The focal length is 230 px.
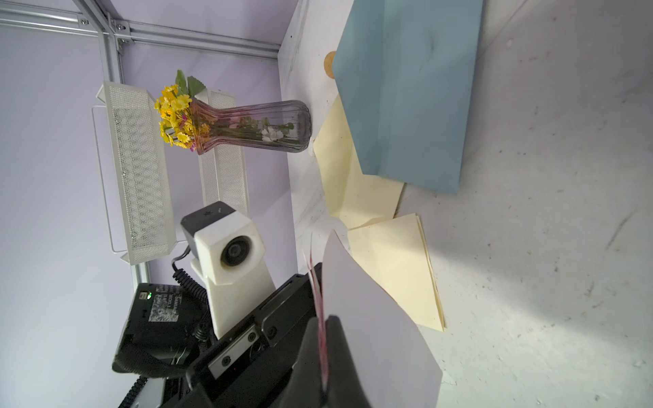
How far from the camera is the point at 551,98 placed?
0.132 meters

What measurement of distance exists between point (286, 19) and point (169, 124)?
374 mm

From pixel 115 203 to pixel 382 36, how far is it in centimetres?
65.0

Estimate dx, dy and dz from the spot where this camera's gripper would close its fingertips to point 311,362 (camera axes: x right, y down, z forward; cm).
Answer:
(-0.4, -0.5, -2.6)

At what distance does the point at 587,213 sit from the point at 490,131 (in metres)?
0.070

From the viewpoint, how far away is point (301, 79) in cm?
49.8

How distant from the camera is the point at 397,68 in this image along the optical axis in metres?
0.232

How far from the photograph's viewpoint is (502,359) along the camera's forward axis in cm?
17.2

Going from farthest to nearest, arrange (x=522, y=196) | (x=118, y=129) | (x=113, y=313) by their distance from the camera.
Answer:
(x=113, y=313) → (x=118, y=129) → (x=522, y=196)

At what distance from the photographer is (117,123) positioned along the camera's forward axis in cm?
44.7

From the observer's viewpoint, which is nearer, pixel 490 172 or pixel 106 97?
pixel 490 172

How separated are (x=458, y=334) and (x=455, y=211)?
104 millimetres

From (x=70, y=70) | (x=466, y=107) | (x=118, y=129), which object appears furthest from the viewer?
(x=70, y=70)

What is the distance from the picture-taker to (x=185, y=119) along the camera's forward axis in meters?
0.383

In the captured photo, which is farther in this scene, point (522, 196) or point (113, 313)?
point (113, 313)

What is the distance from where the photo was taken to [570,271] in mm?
132

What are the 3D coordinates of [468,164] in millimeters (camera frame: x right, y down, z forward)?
(116, -25, 181)

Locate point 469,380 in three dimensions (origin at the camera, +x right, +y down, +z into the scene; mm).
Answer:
(128, 147, 199)

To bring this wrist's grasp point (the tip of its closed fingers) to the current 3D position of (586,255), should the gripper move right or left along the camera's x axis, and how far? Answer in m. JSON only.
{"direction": "right", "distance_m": 0.145}

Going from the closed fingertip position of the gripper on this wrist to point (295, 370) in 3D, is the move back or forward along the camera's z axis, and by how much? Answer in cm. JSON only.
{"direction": "back", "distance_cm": 2.8}

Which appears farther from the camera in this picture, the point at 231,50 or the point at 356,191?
the point at 231,50

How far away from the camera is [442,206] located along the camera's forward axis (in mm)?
206

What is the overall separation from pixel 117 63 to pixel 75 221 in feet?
1.162

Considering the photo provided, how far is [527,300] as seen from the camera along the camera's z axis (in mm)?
154

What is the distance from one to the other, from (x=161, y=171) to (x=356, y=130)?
1.628 feet

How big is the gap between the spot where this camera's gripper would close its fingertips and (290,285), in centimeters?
10.0

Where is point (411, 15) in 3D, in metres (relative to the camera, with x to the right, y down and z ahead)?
(0.082, -0.158, 0.211)
